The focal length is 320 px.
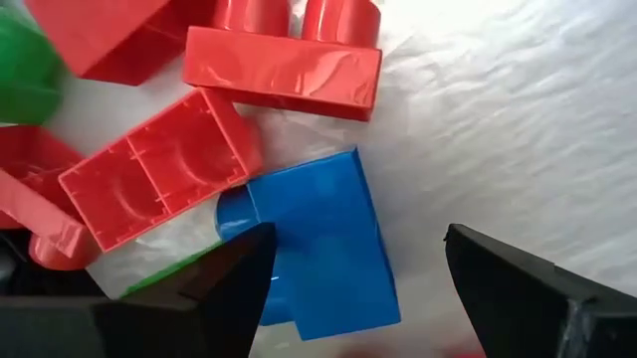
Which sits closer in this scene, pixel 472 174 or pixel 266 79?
pixel 266 79

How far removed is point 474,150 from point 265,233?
0.088 m

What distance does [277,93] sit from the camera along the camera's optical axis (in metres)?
0.098

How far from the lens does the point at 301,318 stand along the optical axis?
11.9cm

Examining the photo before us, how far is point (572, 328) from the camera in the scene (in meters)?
0.056

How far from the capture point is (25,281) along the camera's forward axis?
139 mm

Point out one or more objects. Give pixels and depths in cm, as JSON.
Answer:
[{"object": "blue block", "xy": [322, 244], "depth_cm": 11.1}]

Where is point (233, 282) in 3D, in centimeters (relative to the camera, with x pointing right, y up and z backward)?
(-2.0, -2.3, -7.2)

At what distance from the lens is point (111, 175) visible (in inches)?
4.57

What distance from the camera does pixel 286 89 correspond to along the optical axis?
0.098m

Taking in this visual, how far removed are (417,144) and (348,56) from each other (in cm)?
5.3

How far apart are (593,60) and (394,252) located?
0.340ft

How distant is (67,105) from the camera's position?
0.481 feet

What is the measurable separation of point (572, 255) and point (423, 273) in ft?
0.195

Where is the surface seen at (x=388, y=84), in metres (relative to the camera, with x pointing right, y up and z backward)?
(0.027, 0.039, -0.127)

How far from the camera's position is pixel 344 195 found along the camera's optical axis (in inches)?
4.23
